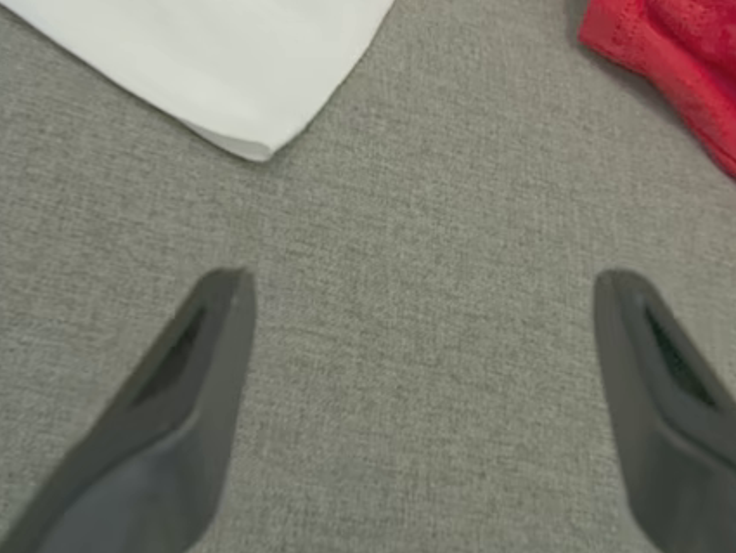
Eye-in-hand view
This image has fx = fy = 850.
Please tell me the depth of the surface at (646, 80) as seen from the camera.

Approx. 275 millimetres

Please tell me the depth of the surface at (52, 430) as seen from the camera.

Approx. 169 millimetres

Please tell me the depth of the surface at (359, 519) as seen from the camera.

Approx. 181 millimetres

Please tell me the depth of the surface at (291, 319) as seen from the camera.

Approx. 194 millimetres

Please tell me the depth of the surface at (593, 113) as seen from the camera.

Approx. 258 millimetres

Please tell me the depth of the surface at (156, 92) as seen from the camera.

Approx. 207 millimetres

